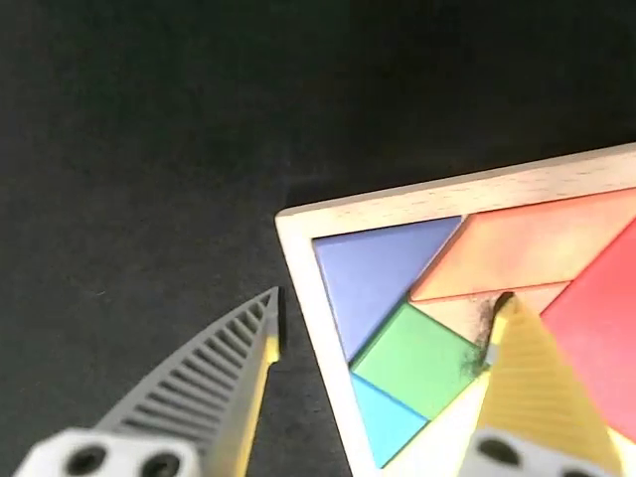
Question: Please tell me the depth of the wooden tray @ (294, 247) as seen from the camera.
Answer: 148 mm

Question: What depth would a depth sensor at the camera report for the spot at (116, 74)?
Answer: 149 mm

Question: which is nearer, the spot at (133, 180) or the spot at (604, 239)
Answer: The spot at (604, 239)

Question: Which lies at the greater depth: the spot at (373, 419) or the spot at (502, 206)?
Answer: The spot at (373, 419)

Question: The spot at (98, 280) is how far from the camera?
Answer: 183 mm

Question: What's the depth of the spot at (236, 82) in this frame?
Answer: 142 mm

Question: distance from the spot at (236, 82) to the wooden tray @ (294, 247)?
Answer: 55 mm

